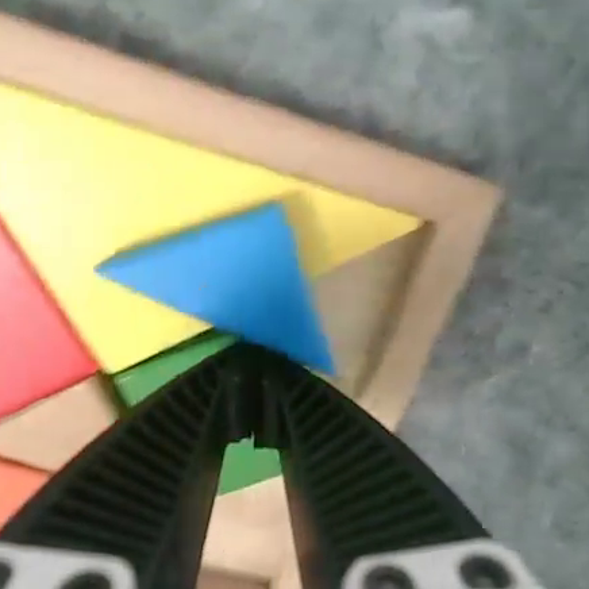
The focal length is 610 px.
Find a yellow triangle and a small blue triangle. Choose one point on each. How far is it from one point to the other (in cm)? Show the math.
Yellow triangle: at (84, 173), depth ~ 11.2 cm
Small blue triangle: at (223, 274), depth ~ 11.4 cm
Gap across the image ~ 3.1 cm
Depth gap = 11.4 - 11.2 = 0.2 cm
Straight-line distance = sqrt(gap across the image**2 + depth gap**2) = sqrt(3.1**2 + 0.2**2) = 3.1 cm
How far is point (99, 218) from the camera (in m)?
0.115
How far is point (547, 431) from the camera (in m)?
0.143
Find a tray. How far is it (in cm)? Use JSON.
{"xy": [376, 303], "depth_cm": 12.3}
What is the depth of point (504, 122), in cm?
11.9
